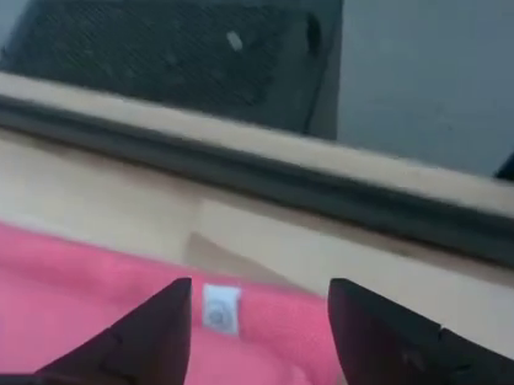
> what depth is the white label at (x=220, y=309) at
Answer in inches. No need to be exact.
9 in
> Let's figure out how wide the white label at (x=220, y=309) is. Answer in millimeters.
20 mm
